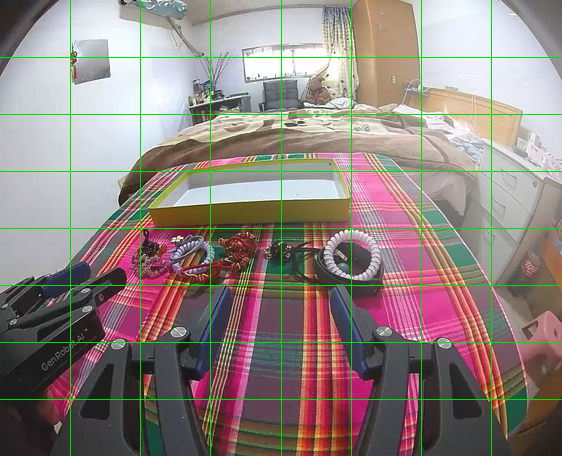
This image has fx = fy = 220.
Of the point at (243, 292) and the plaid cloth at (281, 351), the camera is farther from the point at (243, 292).
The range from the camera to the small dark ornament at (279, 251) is 21.9 centimetres.
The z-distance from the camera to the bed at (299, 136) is 87.3 centimetres.
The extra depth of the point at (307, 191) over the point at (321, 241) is 9.2 centimetres.
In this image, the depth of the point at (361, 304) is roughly 16.8 centimetres.
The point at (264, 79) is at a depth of 243.1 centimetres.
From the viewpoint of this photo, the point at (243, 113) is 175.1 centimetres away.
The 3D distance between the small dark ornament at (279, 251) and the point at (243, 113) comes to 193.4 centimetres.
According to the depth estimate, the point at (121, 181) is 138.0 centimetres from the camera.
